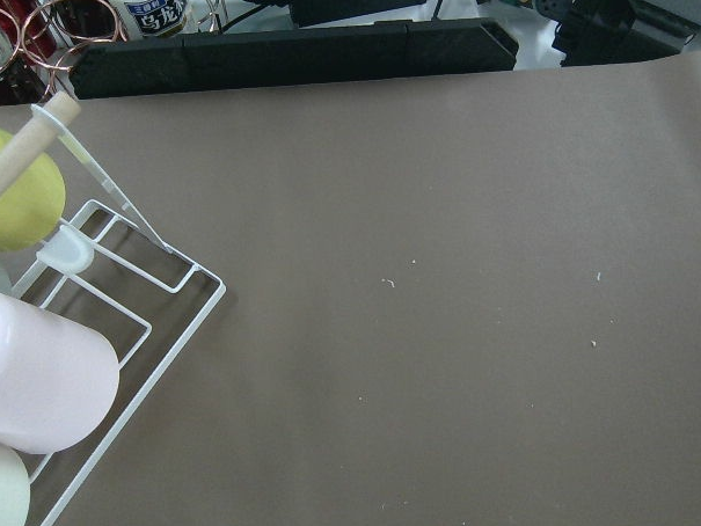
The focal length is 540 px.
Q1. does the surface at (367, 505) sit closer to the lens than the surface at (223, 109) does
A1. Yes.

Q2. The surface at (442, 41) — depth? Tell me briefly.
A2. Estimated at 46.4 centimetres.

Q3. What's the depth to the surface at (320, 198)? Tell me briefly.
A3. Somewhere near 44.8 centimetres.

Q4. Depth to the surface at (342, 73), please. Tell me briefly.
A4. 48.3 centimetres, roughly.

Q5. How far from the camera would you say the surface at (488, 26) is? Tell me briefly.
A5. Maybe 46.1 centimetres.

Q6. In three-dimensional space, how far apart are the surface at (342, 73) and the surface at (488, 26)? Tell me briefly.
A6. Around 13.0 centimetres, point to point.

